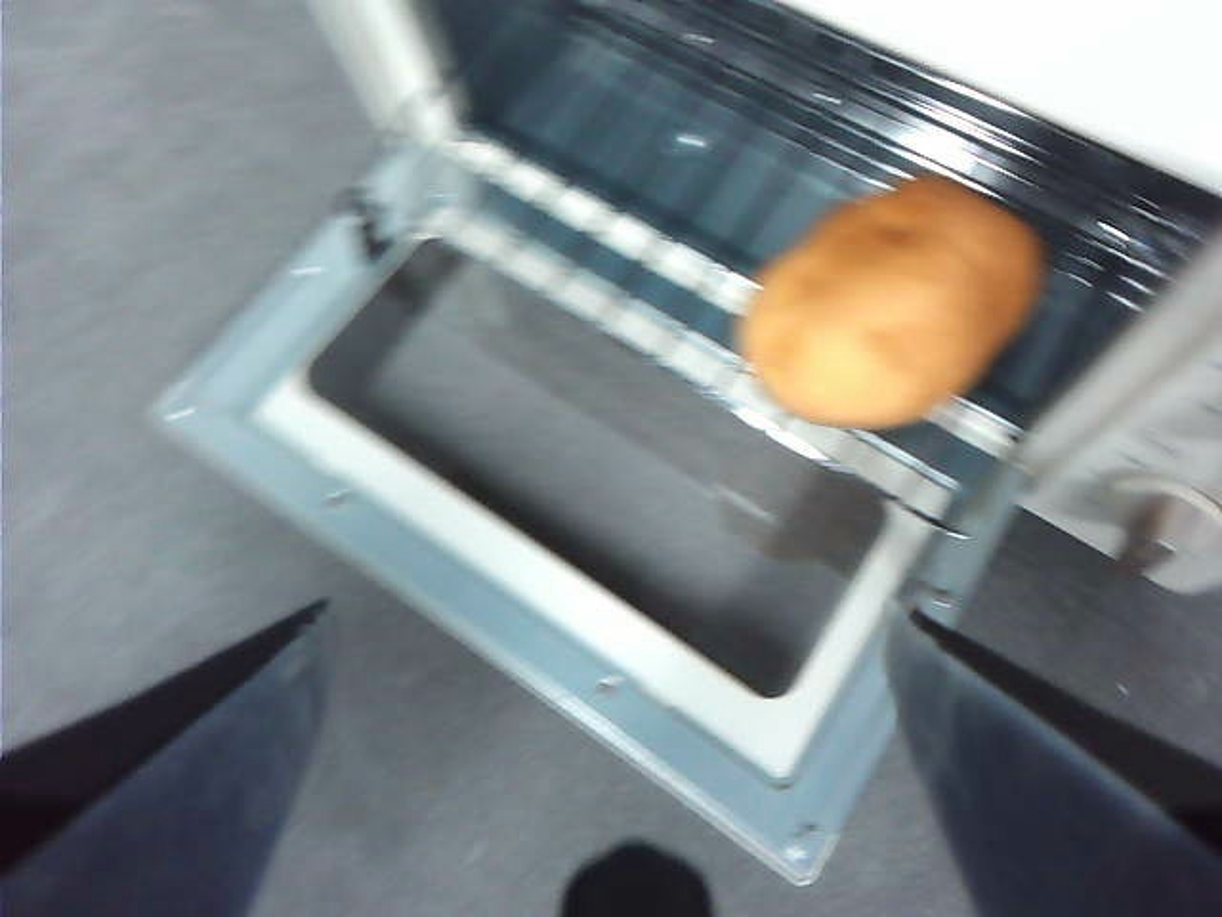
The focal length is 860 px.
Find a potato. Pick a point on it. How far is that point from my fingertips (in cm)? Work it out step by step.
Where the fingertips would meet: at (625, 622), depth ≈ 13.4 cm
Potato: at (888, 310), depth ≈ 25.1 cm
Ahead = object depth - fingertip depth = 25.1 - 13.4 = 11.7 cm
Right of the fingertips ≈ 7.6 cm
Down from the fingertips ≈ -6.8 cm
Total distance = sqrt(ahead^2 + right^2 + down^2) = sqrt(11.7^2 + 7.6^2 + (-6.8)^2) = 15.5 cm
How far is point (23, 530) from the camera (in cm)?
35.5
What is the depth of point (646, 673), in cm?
28.4
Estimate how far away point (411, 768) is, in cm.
31.9
